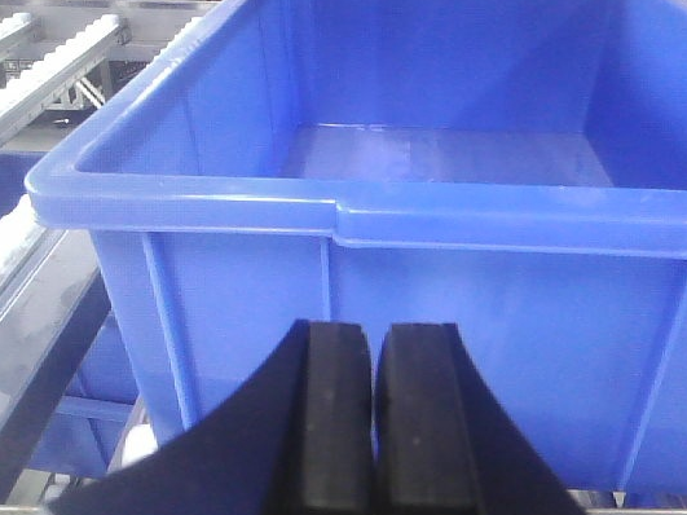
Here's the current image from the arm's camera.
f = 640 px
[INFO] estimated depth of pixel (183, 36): 39 centimeters
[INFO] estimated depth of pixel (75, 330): 41 centimeters
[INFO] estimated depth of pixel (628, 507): 31 centimeters
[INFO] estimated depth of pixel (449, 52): 63 centimeters
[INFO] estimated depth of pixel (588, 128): 65 centimeters
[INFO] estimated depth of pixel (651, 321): 25 centimeters
